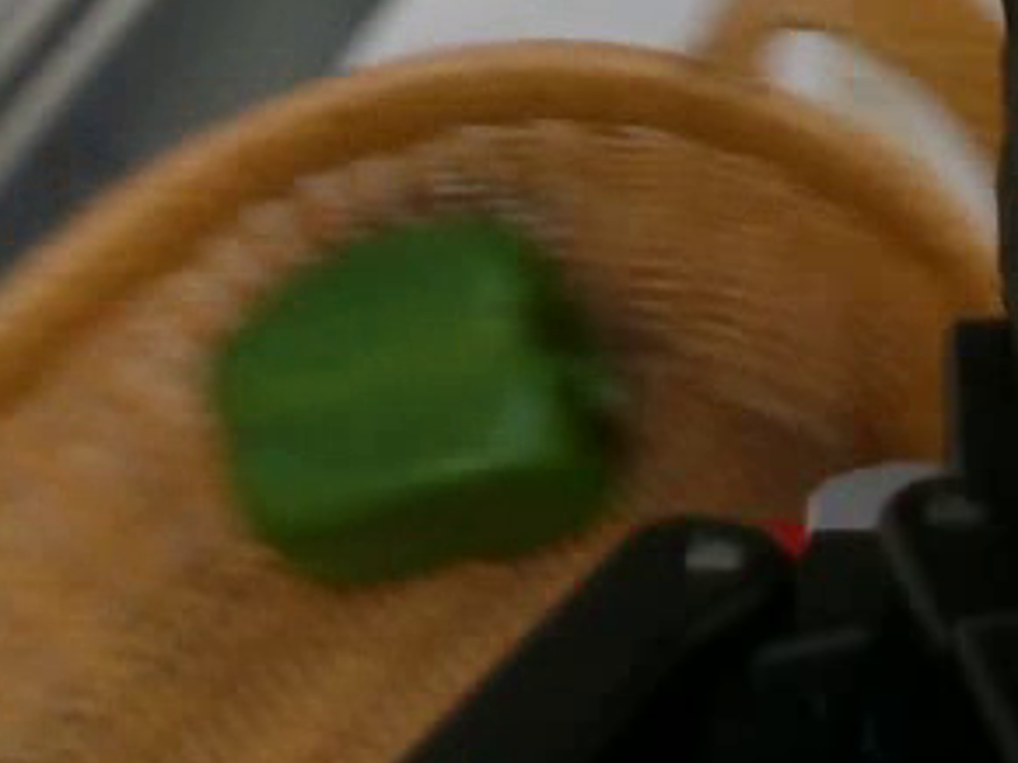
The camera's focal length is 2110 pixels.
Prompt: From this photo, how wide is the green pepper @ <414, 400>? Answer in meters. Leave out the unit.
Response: 0.084

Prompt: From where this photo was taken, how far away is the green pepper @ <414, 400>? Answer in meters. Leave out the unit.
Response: 0.442

